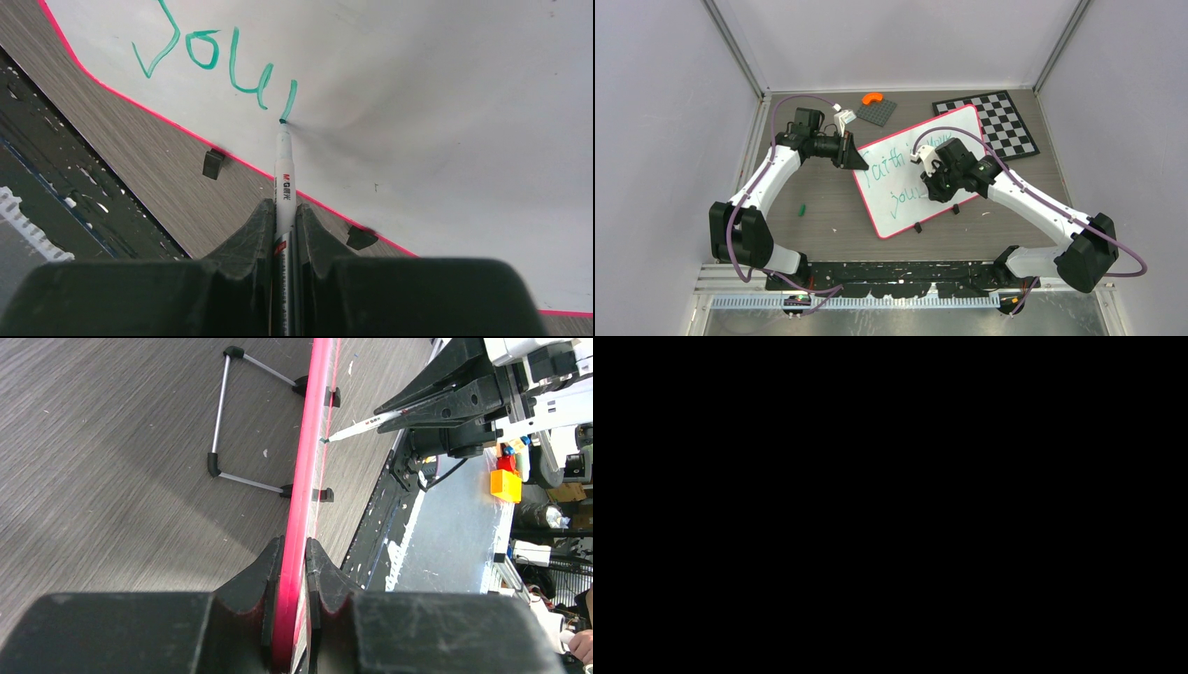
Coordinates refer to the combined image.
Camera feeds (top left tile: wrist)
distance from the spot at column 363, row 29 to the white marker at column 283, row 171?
around 7 centimeters
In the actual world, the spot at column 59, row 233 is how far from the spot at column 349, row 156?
around 31 centimeters
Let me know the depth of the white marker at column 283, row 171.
around 15 centimeters
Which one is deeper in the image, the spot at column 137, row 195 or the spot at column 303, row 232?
the spot at column 137, row 195
